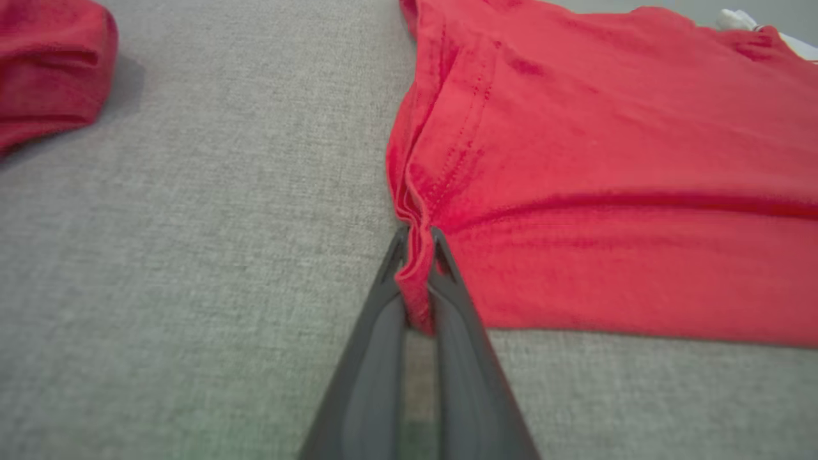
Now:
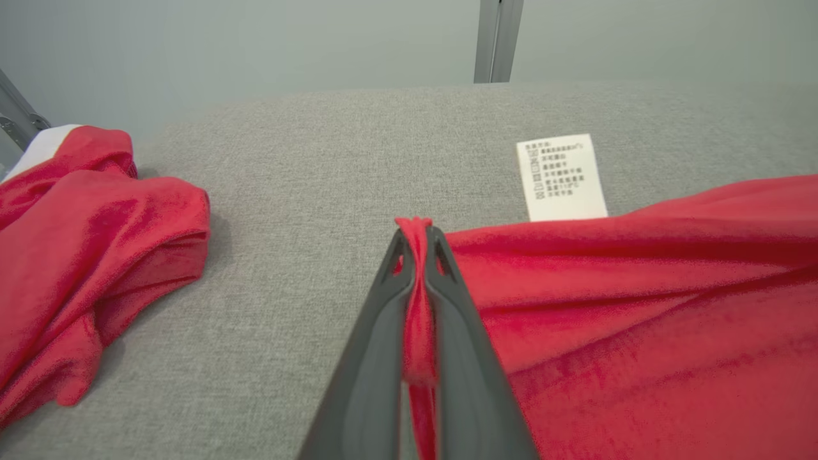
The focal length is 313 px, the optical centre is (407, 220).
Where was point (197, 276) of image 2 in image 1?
[87, 119]
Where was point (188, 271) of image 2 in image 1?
[72, 108]
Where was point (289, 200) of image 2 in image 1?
[227, 53]
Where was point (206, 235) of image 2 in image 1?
[97, 59]
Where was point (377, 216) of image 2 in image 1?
[337, 84]
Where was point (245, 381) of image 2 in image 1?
[122, 246]
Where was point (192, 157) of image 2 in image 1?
[120, 1]
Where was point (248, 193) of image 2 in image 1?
[178, 41]
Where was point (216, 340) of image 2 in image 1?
[96, 196]
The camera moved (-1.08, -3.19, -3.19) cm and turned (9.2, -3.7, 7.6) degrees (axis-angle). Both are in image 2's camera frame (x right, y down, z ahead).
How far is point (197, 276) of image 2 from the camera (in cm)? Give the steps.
In image 1: (87, 119)
Lens distortion: too large to triangulate
Depth by eye ≈ 15.6 cm
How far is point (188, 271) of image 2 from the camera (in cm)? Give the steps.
In image 1: (72, 108)
Lens distortion: too large to triangulate
Depth by eye ≈ 15.0 cm
